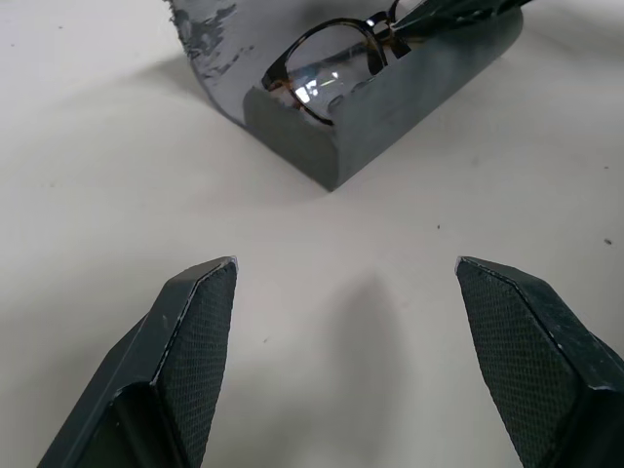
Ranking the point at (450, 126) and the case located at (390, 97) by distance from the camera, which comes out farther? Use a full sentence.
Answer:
Of the point at (450, 126) and the case located at (390, 97), the one farther from the camera is the point at (450, 126).
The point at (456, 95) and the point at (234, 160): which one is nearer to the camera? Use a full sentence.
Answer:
Between the point at (456, 95) and the point at (234, 160), the one more in the foreground is the point at (234, 160).
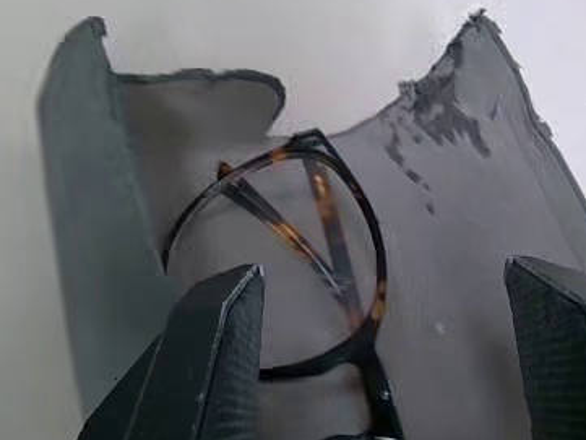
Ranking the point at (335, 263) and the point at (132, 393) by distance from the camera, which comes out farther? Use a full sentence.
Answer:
Of the point at (335, 263) and the point at (132, 393), the one farther from the camera is the point at (335, 263).
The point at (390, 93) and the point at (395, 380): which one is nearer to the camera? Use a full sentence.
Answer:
Between the point at (390, 93) and the point at (395, 380), the one more in the foreground is the point at (395, 380).
